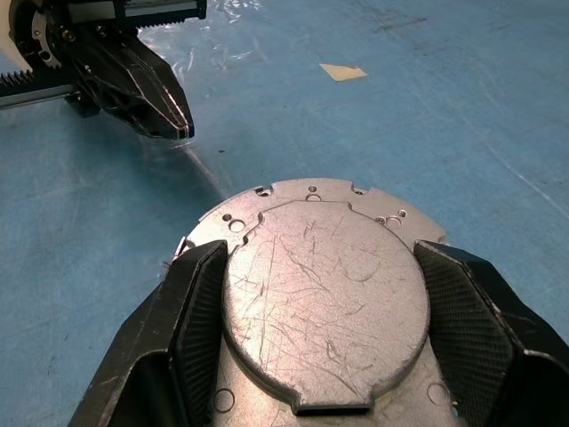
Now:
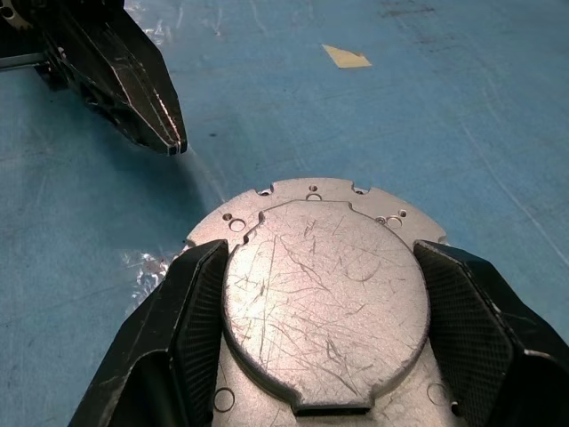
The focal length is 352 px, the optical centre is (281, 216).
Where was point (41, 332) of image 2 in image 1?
[75, 328]
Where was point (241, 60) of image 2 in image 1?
[245, 86]
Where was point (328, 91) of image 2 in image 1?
[326, 102]
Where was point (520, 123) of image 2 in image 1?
[522, 106]
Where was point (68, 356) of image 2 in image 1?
[98, 347]
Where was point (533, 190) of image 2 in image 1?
[540, 166]
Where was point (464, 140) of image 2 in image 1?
[464, 128]
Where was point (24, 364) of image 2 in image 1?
[61, 355]
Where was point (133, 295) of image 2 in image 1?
hidden
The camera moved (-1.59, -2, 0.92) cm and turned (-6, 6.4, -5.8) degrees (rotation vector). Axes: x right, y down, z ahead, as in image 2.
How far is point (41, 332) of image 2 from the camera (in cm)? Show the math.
In image 1: (75, 328)
Lens distortion: small
Corrected for the turn = (75, 328) rotated by (6, -6.4, 5.8) degrees = (15, 271)
Disparity in y = 271 − 332 = -61 px
Pixels from centre = 271 − 216 = 55 px
Depth = (focal length × move down − pixels from centre × move ahead) ÷ disparity = (352 × (-2) − 55 × 0.92) ÷ (-61) = (-704 − 50.6) ÷ (-61) = -754.6 ÷ (-61) = 12.4 cm
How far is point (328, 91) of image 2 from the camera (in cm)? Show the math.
In image 1: (326, 102)
Lens distortion: small
Corrected for the turn = (326, 102) rotated by (6, -6.4, 5.8) degrees = (301, 64)
Disparity in x = 301 − 328 = -27 px
Pixels from centre = 301 − 281 = 20 px
Depth = (focal length × move right − pixels from centre × move ahead) ÷ disparity = (352 × (-1.59) − 20 × 0.92) ÷ (-27) = (-559.68 − 18.4) ÷ (-27) = -578.08 ÷ (-27) = 21.4 cm
